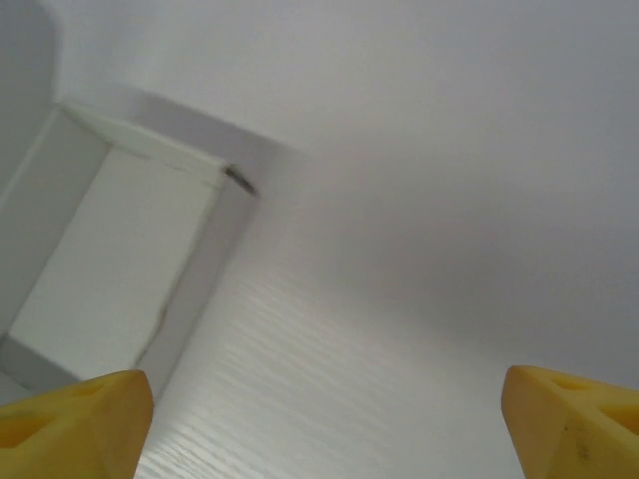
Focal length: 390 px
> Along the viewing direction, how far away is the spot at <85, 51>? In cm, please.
24.1 cm.
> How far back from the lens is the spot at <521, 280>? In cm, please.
18.3 cm.
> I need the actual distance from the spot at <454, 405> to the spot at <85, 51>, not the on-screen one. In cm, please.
29.2 cm.
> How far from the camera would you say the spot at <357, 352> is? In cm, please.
18.6 cm.
